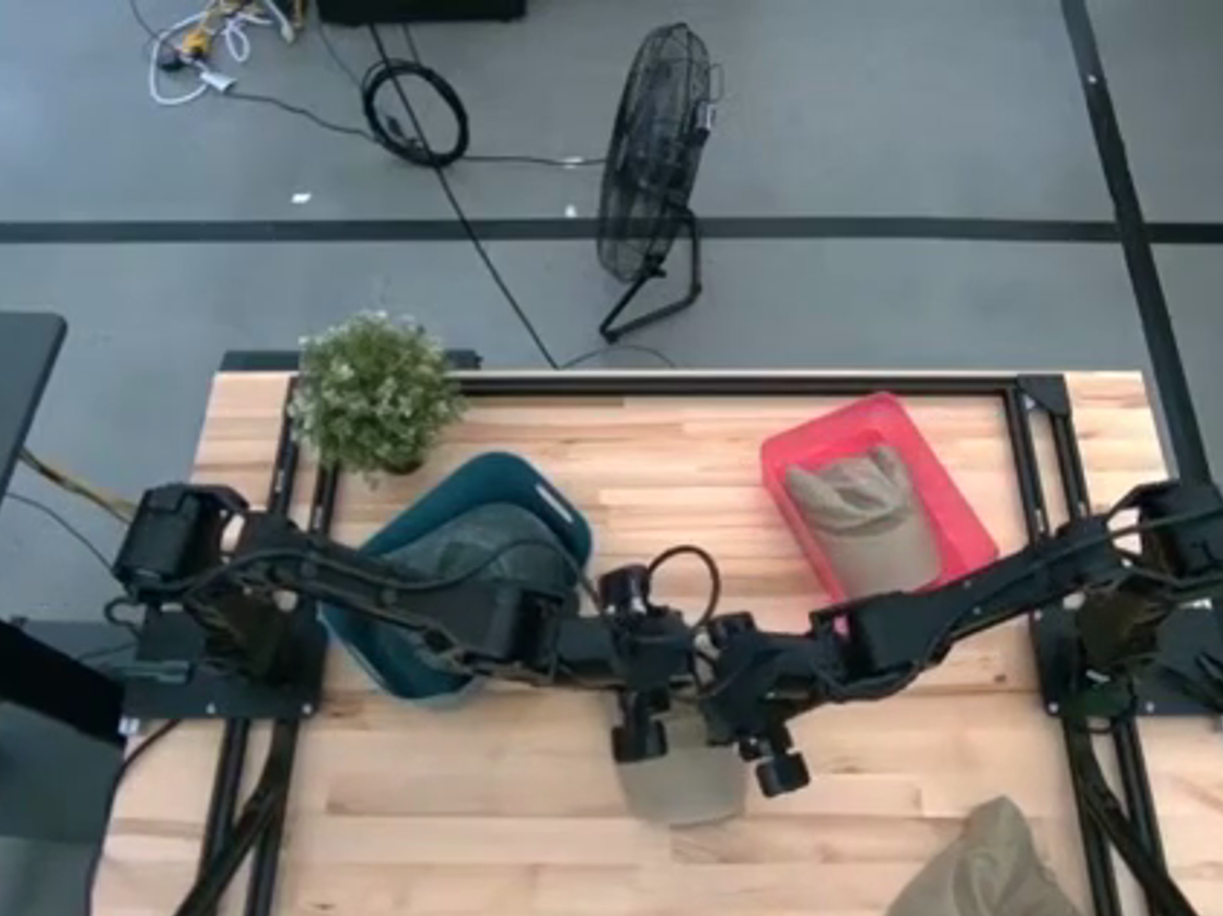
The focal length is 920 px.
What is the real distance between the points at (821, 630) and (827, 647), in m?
0.016
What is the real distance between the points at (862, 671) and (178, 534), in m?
0.548
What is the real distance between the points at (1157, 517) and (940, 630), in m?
0.182
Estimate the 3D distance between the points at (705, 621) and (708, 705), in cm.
10.1
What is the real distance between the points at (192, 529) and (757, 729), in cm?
50.3
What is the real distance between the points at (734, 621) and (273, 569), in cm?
44.3
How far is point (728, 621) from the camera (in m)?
0.919
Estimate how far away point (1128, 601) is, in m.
0.824
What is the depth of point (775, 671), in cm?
77.0
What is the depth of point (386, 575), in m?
0.701
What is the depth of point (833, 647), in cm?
79.5
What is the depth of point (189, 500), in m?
0.687
